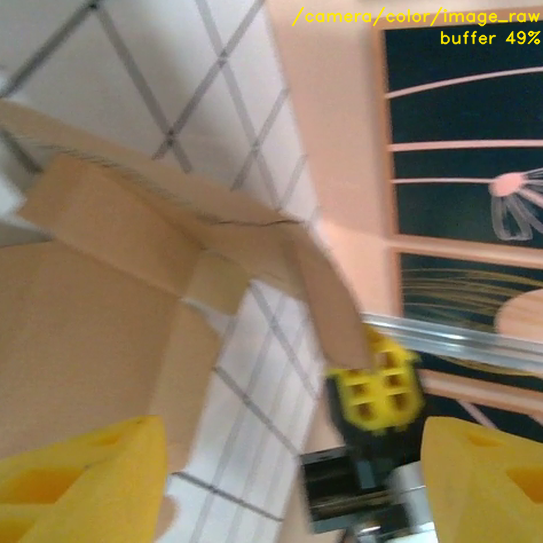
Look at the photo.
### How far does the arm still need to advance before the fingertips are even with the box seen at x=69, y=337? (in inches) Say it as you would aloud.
six inches

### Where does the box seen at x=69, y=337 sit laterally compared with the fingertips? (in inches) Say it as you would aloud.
left by five inches

